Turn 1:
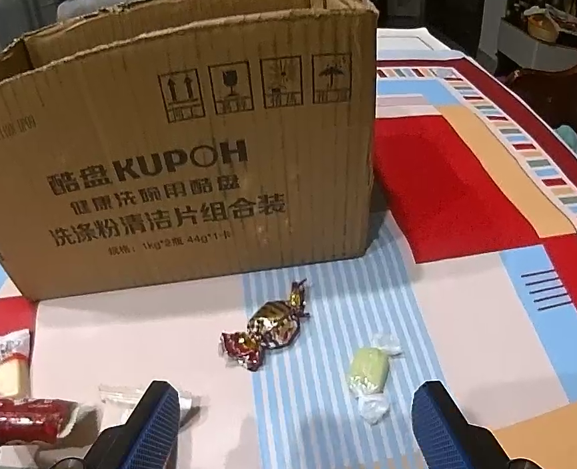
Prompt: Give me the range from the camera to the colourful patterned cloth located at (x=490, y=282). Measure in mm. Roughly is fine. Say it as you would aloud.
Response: two hundred thirty-six millimetres

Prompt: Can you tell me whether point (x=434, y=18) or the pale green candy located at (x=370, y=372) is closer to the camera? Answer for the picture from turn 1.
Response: the pale green candy located at (x=370, y=372)

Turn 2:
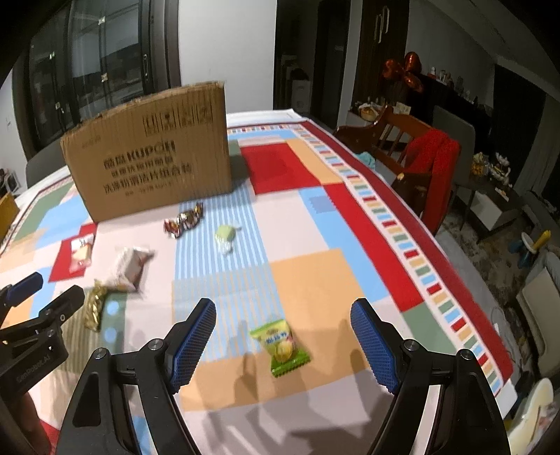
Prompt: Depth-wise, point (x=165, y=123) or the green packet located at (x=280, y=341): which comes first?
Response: the green packet located at (x=280, y=341)

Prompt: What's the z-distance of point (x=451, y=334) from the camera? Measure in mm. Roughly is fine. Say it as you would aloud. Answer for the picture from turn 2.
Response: one hundred fifty-eight millimetres

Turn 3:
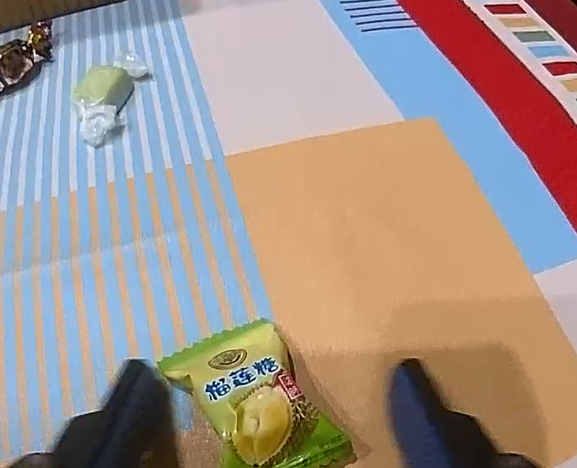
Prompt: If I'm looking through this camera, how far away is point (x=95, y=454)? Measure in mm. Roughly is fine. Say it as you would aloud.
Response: seventy-seven millimetres

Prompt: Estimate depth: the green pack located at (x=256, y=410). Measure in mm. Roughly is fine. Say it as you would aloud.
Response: one hundred six millimetres

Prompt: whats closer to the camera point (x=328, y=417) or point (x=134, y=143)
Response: point (x=328, y=417)

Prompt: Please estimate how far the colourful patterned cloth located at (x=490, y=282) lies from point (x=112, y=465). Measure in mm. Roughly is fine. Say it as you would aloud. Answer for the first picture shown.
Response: two hundred thirty-four millimetres

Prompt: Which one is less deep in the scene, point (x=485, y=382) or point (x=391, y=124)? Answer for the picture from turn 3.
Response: point (x=485, y=382)

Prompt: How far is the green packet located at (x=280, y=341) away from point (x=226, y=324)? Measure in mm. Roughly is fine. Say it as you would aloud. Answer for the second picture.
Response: fifty-one millimetres

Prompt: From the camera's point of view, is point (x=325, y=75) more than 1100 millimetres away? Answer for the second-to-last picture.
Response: yes

